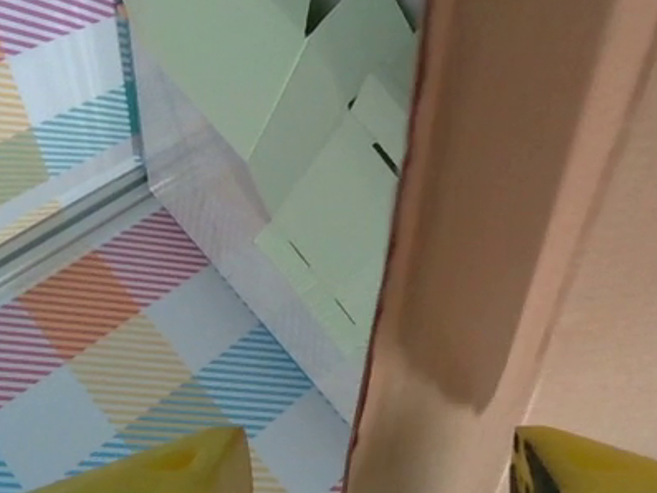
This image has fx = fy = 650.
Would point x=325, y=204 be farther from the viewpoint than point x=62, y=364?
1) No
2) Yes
1

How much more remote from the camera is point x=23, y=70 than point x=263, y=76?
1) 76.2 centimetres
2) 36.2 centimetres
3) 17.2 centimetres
3

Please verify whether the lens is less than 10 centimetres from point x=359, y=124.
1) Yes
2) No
2

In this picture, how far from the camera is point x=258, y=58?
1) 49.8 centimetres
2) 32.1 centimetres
2

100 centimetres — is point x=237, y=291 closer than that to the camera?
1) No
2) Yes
2

